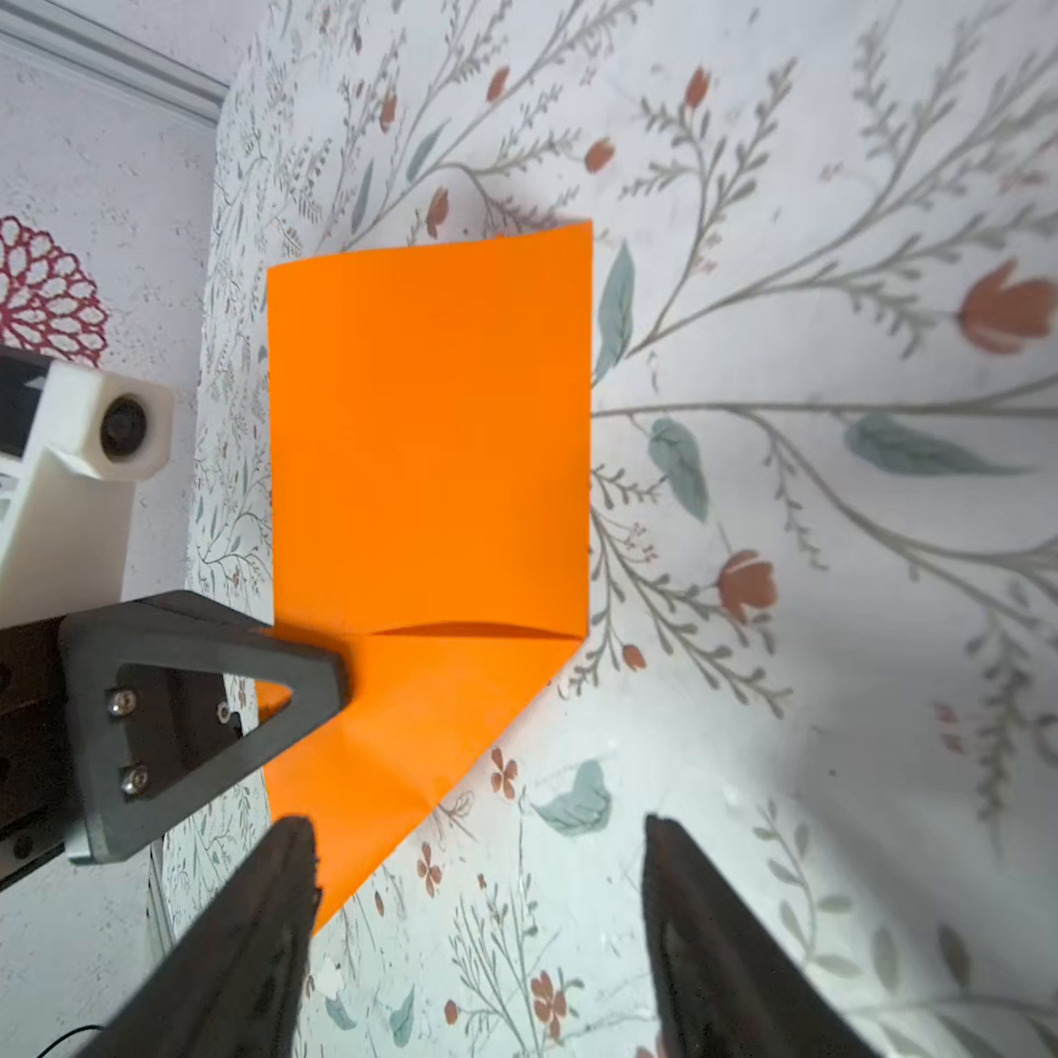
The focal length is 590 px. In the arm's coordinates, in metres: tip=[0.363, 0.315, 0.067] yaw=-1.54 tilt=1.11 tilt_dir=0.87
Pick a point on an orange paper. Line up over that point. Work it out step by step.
Orange paper: at (433, 343)
Going straight down, the gripper lands at: (668, 802)
Offset right in the picture ≈ -0.044 m
Offset up in the picture ≈ 0.102 m
Picture right, in the arm's axes = (cos(yaw), sin(yaw)) = (cos(-1.54), sin(-1.54)) = (0.031, -1.000)
Picture up, in the arm's axes = (-sin(yaw), cos(yaw)) = (1.000, 0.031)
Move = offset right · picture right + offset up · picture up = -0.044 · (0.031, -1.000) + 0.102 · (1.000, 0.031) = (0.101, 0.047) m
Target = tip + move = (0.363, 0.315) + (0.101, 0.047) = (0.464, 0.362) m
Length of the move = √(0.101² + 0.047²) = 0.111 m
Lined up before the move (within 0.02 m)? 0.111 ≥ 0.02, so no
